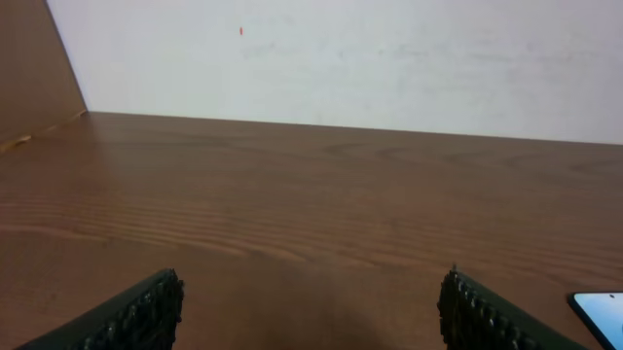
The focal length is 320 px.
The forward offset of the phone from the gripper's fingertips along the gripper's axis is 5 inches.
The lateral and vertical move bringing the gripper in line with the phone is 10 inches to the right and 6 inches down.
